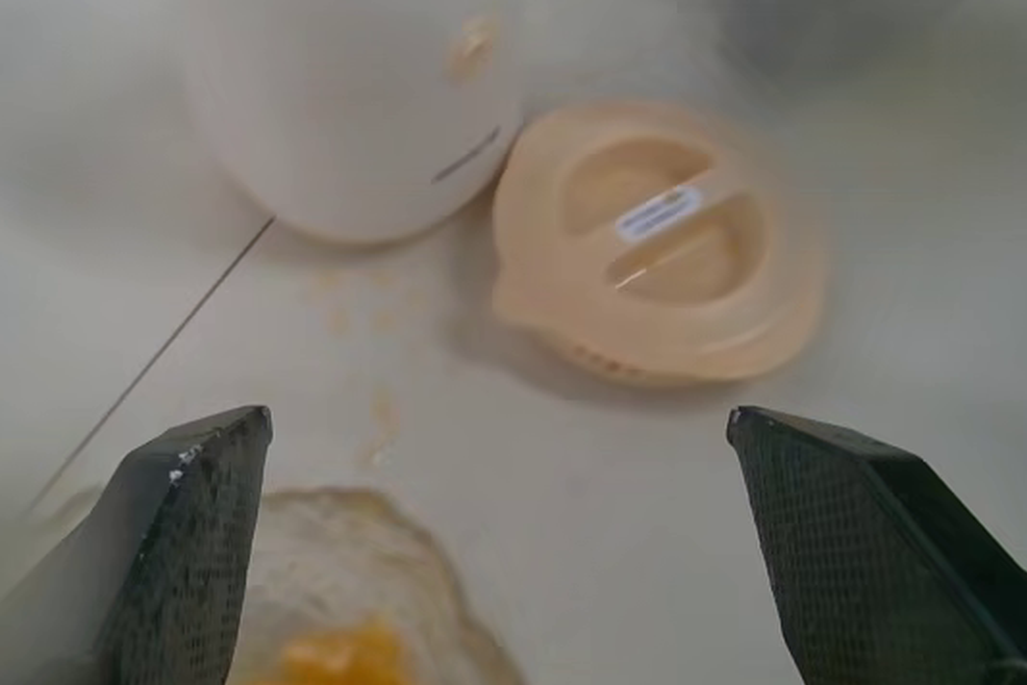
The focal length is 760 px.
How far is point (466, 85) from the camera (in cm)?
25.9
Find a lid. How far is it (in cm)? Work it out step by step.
Pixel: (654, 249)
Edge pixels: (499, 192), (822, 287)
Span in the image = sqrt((822 - 499)^2 + (287 - 192)^2) = 337 px
Actual span: about 12.3 cm
Distance from the camera = focal length * actual span / span in the image = 760 * 12.3 / 337 = 27.7 cm
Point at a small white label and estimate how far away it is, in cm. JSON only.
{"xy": [676, 204], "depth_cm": 28.0}
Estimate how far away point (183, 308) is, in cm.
28.9
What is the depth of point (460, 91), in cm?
26.0
